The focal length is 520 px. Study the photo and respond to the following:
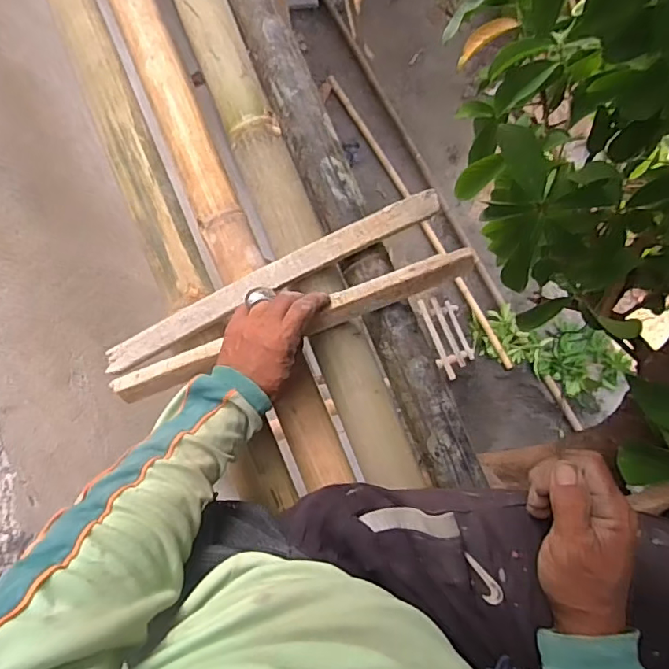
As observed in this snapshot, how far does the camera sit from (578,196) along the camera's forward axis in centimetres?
90.2

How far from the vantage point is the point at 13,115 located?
998 millimetres

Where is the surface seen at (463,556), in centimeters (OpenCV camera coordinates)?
(10.2, 17.5, 41.4)

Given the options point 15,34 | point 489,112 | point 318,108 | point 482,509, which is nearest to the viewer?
point 482,509

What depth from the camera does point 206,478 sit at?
0.456 m

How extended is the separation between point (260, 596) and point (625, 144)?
1.236 meters

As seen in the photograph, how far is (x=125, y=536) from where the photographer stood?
375 mm

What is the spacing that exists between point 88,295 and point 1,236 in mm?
201

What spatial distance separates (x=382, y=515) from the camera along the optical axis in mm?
426

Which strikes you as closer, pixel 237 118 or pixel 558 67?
pixel 237 118

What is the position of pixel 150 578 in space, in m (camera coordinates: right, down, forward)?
(-0.133, 0.177, 0.380)

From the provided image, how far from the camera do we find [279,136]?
2.092 feet

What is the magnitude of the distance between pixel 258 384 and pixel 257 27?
441 millimetres

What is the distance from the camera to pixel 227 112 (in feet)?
2.090

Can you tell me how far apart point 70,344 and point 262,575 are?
65.9 centimetres

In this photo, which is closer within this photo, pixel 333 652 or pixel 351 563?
pixel 333 652

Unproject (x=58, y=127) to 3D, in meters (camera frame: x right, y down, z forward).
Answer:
(-0.638, -0.478, 1.213)

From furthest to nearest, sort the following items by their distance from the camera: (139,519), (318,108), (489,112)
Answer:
(489,112) > (318,108) > (139,519)

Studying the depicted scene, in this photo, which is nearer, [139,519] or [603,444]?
[139,519]

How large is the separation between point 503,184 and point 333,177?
2.432ft

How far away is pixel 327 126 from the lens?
0.633m

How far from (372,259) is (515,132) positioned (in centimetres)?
42.7

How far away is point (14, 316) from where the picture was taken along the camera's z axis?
77.4 cm
